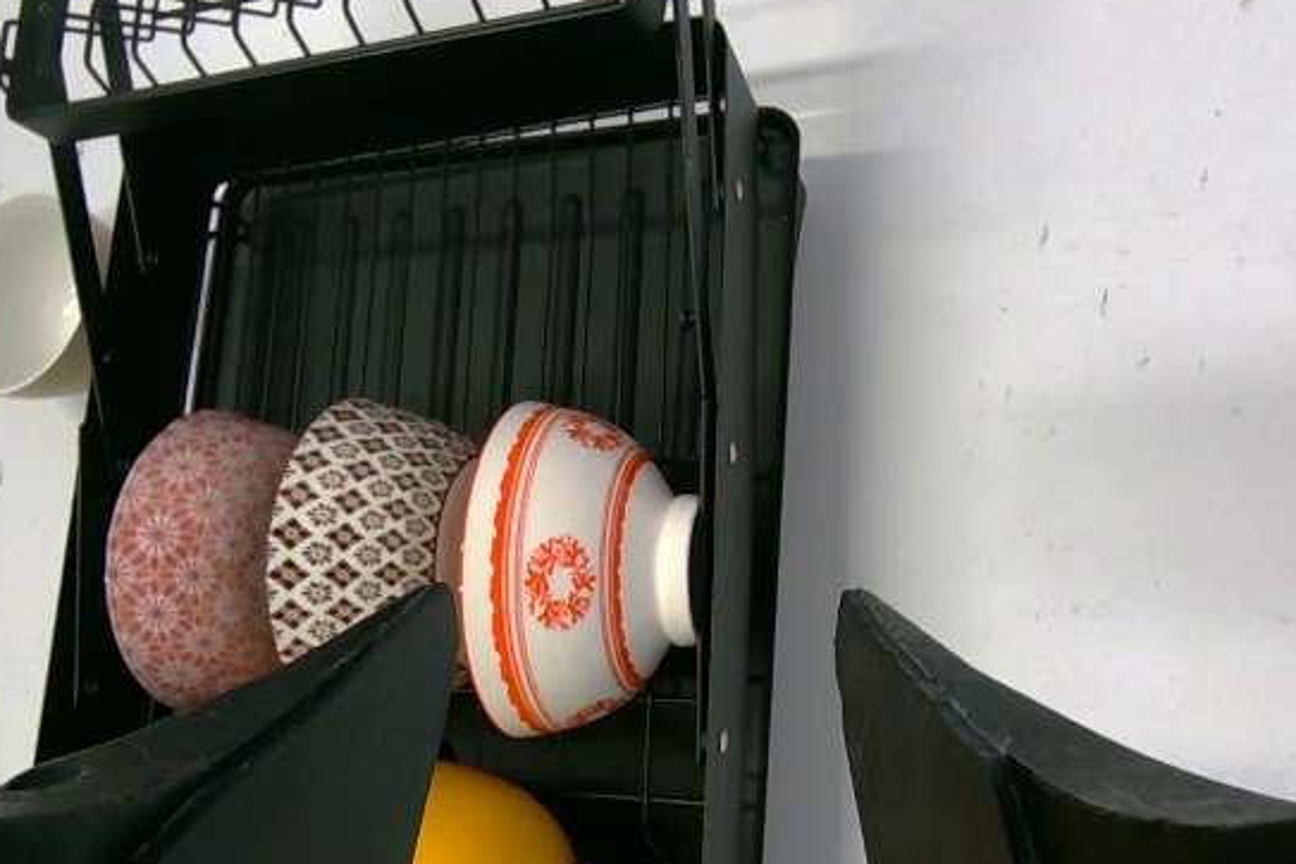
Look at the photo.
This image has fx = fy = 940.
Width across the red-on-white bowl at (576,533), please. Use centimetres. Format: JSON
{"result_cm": 6.8}

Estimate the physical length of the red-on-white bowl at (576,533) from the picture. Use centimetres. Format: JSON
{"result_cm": 10.0}

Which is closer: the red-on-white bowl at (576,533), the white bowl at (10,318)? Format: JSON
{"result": "red-on-white bowl"}

